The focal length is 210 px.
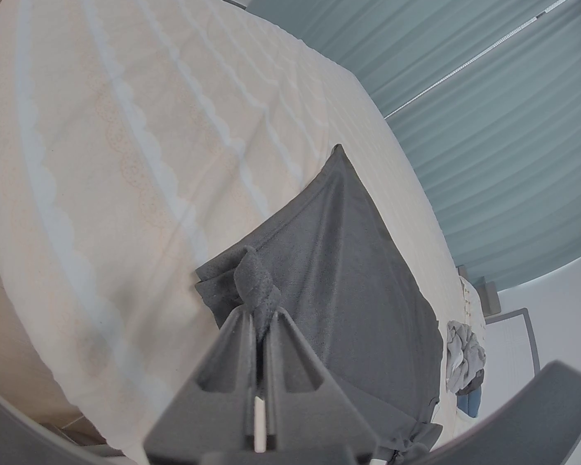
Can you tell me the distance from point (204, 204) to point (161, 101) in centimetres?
10.1

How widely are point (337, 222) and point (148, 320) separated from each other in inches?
8.76

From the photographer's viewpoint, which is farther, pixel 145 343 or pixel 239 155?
pixel 239 155

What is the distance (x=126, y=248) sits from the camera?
0.103 meters

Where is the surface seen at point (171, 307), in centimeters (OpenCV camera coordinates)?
(-6.9, 4.7, 11.5)

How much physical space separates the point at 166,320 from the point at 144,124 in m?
0.140

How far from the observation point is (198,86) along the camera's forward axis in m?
0.174

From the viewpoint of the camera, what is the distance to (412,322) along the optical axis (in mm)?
354

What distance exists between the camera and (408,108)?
1.217 meters

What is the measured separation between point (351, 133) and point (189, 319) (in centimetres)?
49.2

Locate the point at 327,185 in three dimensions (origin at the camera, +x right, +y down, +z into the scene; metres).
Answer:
(0.050, -0.062, 0.283)

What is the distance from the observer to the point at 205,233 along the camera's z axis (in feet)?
0.471

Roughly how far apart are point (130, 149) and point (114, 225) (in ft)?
0.183

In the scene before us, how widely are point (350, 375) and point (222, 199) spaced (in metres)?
0.213

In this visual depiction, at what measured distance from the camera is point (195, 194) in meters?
0.145

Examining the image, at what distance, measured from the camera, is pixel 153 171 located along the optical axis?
124 millimetres

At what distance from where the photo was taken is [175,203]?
132 millimetres

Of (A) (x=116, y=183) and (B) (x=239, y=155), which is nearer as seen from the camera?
(A) (x=116, y=183)

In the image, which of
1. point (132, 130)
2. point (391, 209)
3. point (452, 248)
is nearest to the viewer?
point (132, 130)

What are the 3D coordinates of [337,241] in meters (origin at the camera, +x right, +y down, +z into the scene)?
(0.055, 0.011, 0.253)

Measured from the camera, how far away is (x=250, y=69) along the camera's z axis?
256mm

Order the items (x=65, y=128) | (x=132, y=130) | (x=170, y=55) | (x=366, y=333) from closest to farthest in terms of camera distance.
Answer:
(x=65, y=128), (x=132, y=130), (x=170, y=55), (x=366, y=333)

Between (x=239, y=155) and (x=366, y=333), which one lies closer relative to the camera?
(x=239, y=155)
